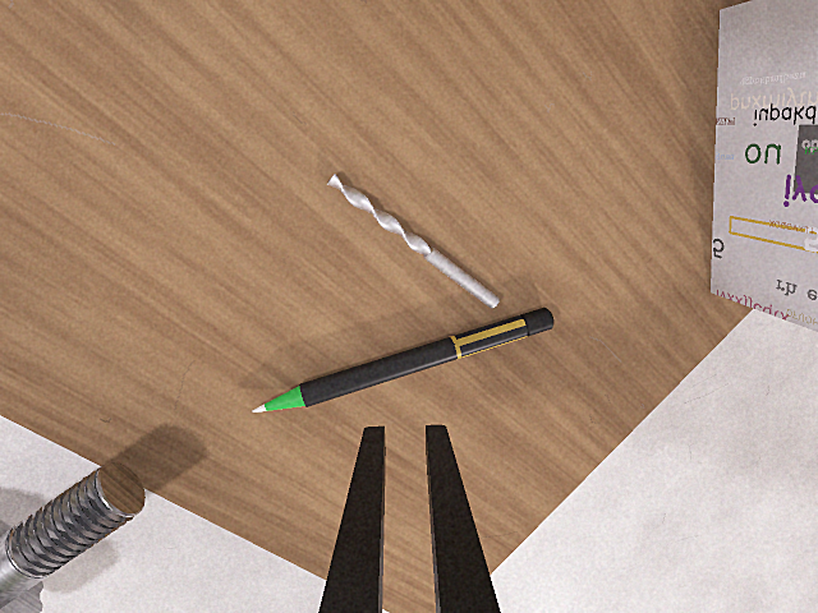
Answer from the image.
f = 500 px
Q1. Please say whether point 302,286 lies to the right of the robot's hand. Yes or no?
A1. No.

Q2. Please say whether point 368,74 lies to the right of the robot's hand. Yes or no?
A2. No.

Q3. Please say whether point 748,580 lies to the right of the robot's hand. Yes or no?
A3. Yes.

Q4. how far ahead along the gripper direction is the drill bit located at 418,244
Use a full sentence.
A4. Projected onto the approach axis, the distance from the fingertips to the drill bit located at 418,244 comes to 6.4 cm.

